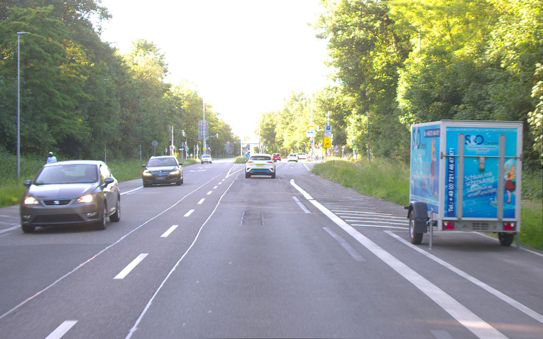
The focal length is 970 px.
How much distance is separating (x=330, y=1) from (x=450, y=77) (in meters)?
29.6

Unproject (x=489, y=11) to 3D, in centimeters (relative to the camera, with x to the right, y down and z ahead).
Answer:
(1117, -779, 4916)

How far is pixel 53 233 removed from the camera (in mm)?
19031

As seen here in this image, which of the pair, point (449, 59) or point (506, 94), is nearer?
point (506, 94)

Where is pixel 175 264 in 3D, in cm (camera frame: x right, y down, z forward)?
(-129, 134, 1326)

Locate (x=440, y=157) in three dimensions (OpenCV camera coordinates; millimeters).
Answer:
(2856, -149, 16191)

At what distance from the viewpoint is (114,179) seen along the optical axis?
20.8 m

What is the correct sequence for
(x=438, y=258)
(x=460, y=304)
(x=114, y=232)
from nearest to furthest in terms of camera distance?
(x=460, y=304) → (x=438, y=258) → (x=114, y=232)

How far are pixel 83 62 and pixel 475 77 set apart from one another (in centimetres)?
3881

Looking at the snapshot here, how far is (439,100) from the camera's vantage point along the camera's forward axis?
43962 mm

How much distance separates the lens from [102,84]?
78931 millimetres

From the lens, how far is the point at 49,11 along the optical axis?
7019 centimetres

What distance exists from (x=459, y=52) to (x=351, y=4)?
22.7 meters

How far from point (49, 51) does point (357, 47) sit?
2178 cm

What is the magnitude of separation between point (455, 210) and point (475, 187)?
0.49 metres

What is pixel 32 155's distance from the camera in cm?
6107

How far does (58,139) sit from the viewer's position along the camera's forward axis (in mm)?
66849

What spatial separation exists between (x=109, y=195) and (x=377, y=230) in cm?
556

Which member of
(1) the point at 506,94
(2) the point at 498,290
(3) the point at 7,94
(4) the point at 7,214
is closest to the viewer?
(2) the point at 498,290

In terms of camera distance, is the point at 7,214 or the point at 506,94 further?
the point at 506,94

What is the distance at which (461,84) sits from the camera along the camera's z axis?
4357 cm

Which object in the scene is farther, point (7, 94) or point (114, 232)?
point (7, 94)

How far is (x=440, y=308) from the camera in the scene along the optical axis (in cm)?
963
